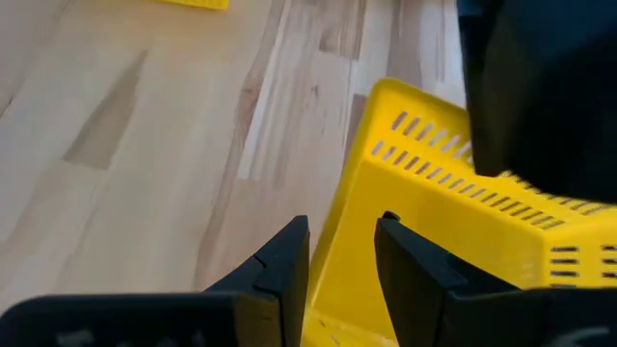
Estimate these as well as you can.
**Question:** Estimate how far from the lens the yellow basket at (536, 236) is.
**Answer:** 8.7 inches

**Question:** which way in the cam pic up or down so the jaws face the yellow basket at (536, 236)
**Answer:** down

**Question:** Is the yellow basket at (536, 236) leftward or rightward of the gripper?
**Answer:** right

